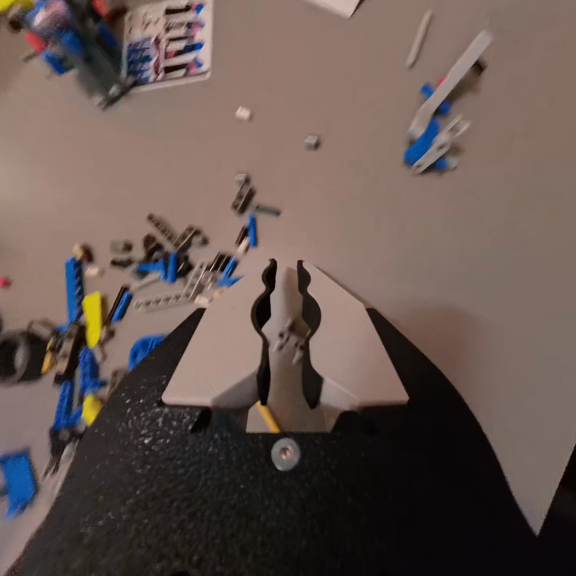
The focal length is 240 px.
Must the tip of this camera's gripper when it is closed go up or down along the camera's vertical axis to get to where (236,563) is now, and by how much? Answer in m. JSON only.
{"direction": "down", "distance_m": 0.057}

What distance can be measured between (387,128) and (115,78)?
0.736 feet

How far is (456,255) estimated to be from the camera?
15.6cm

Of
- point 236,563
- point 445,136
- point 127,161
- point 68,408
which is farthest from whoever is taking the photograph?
point 127,161

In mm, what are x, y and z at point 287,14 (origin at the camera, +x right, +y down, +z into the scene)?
(0, -218, 193)

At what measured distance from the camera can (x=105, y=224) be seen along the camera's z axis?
0.662 feet

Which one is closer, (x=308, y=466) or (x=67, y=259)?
(x=308, y=466)

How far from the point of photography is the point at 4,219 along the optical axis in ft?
0.720

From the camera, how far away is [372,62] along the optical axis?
0.583 feet

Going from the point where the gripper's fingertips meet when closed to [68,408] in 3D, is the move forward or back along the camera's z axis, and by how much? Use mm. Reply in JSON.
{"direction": "forward", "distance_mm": 29}

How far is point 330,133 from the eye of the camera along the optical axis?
0.178 metres

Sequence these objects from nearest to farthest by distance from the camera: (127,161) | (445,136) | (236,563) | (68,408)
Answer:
(236,563), (445,136), (68,408), (127,161)

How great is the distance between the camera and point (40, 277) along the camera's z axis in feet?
0.678

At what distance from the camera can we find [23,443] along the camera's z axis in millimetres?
192

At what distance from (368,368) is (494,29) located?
25.0 centimetres

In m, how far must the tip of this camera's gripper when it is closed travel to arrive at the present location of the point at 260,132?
0.114

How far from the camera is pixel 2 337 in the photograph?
0.188m

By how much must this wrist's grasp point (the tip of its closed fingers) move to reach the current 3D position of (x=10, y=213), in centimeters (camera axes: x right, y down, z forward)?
(-25.1, -5.3, 6.6)

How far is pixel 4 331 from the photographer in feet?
0.677

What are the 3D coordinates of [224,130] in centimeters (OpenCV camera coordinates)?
(-5.0, -12.6, 19.3)

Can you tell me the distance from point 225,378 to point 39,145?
0.304 meters

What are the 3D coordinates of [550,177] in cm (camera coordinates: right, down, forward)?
(16.4, -6.9, 15.1)

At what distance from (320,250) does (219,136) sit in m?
0.124

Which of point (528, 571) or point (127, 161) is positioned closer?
point (528, 571)

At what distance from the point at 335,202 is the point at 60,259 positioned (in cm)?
23.3

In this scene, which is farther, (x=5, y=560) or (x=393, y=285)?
(x=5, y=560)

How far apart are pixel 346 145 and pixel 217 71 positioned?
12.8 cm
